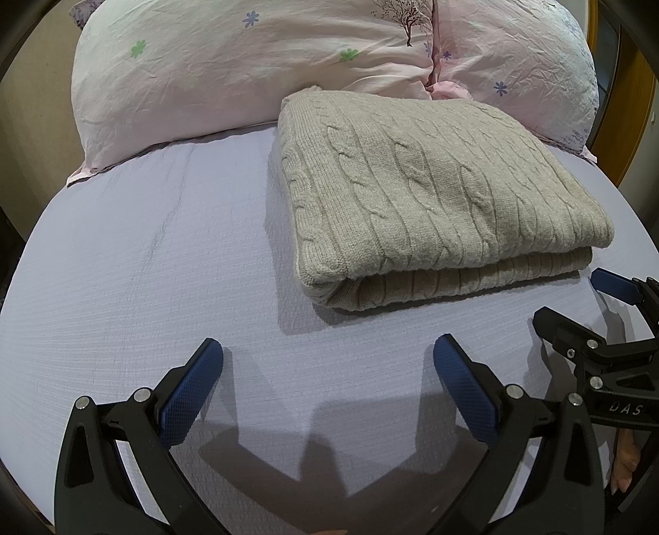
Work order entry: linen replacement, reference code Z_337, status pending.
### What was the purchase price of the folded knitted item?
The photo cannot show that.

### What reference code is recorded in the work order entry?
Z_337

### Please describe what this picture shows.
A folded beige cable-knit blanket lies on a bed with a pale lavender sheet, with floral-patterned pillows behind it and black gripper jaws with blue pads in the foreground.

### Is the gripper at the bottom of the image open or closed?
It is open.

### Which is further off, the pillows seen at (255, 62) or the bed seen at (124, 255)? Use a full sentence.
Of the pillows seen at (255, 62) and the bed seen at (124, 255), the more remote from the camera is the pillows.

